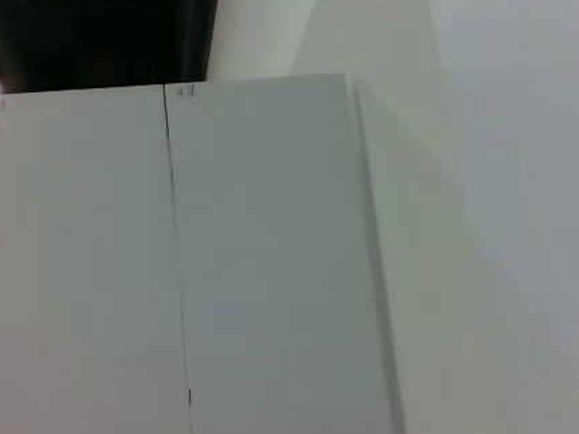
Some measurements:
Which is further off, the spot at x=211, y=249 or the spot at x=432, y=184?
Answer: Of the spot at x=211, y=249 and the spot at x=432, y=184, the one farther from the camera is the spot at x=211, y=249.
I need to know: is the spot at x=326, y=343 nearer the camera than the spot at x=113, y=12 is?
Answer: yes
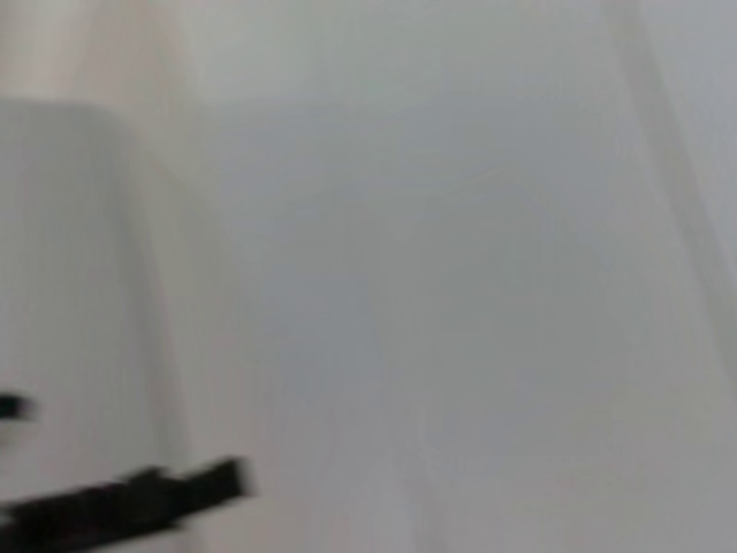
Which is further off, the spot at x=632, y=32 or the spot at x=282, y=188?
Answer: Of the spot at x=632, y=32 and the spot at x=282, y=188, the one farther from the camera is the spot at x=282, y=188.
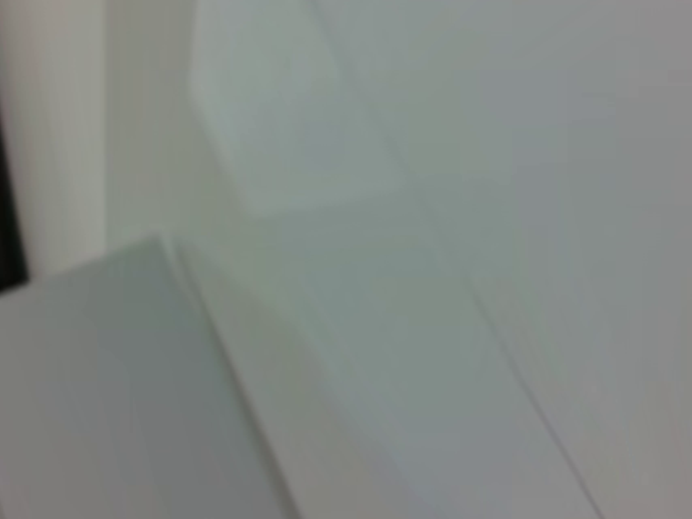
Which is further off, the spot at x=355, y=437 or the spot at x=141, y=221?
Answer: Of the spot at x=355, y=437 and the spot at x=141, y=221, the one farther from the camera is the spot at x=141, y=221.
